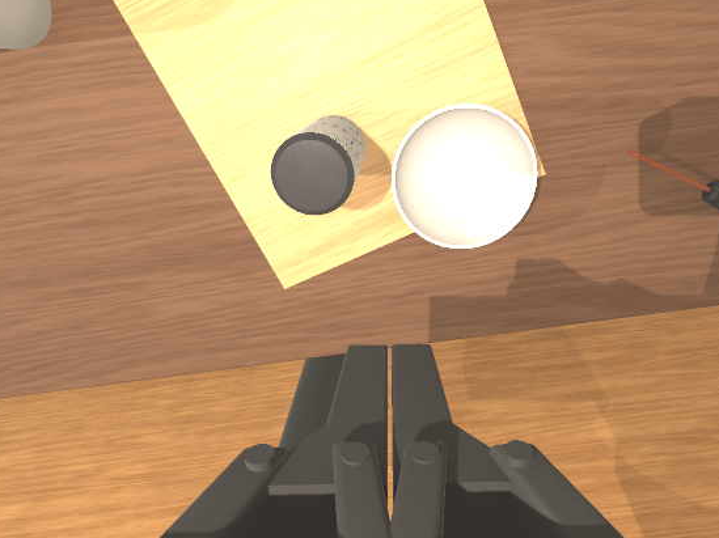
The left-right offset of the bowl at 464,176 with respect to the end effector is 66 millimetres right.
You point straight at the can at 318,165 after moving 44 millimetres left and 4 millimetres up.
You point straight at pixel 237,76 after moving 125 millimetres left and 50 millimetres up.
Measured sideways from the fingers, the position of pixel 216,32 is 138 millimetres left.
Measured from the fingertips, pixel 362,340 is 402 millimetres away.
